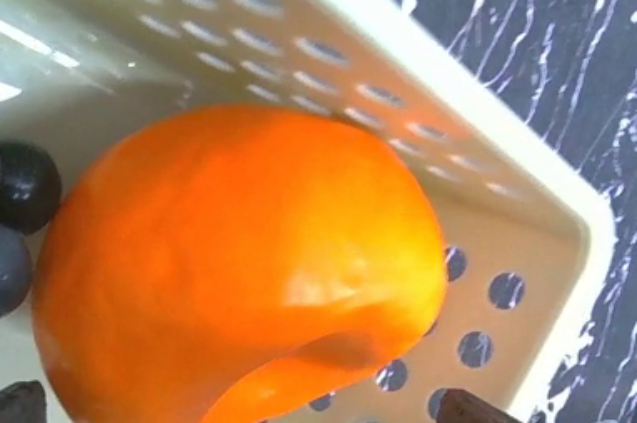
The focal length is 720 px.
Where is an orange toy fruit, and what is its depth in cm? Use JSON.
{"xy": [239, 272], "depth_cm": 11.5}
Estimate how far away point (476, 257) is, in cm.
15.5
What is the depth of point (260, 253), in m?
0.115
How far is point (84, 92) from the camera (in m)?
0.153
